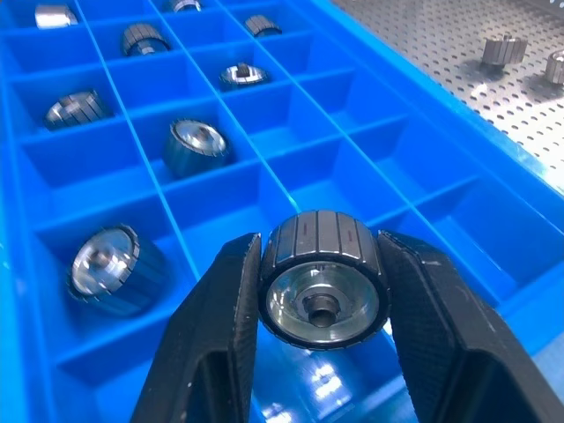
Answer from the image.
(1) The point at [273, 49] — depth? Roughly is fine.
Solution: approximately 0.26 m
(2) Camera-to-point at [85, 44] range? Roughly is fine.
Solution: approximately 0.24 m
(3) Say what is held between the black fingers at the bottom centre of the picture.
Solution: A ribbed metal cylinder with a central hole
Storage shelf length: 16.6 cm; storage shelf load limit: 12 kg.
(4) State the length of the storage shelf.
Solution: The storage shelf is 16.6 cm long.
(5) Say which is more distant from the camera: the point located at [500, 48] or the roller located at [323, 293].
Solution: the point located at [500, 48]
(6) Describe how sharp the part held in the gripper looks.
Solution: The part held in the gripper looks fairly sharp, with its ridges clearly visible.
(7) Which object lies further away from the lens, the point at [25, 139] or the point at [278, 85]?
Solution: the point at [278, 85]
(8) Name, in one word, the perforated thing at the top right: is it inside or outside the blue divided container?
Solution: Outside
